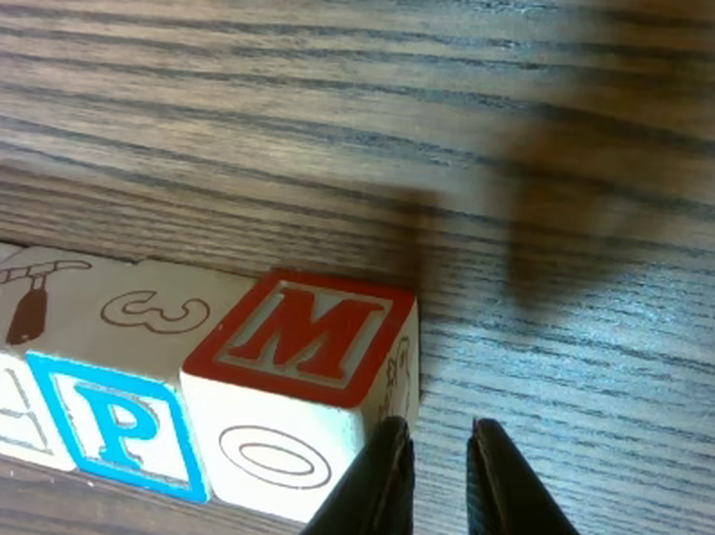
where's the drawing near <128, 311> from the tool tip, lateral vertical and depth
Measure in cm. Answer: Left: 5.7 centimeters, then up: 1.4 centimeters, then forward: 1.9 centimeters
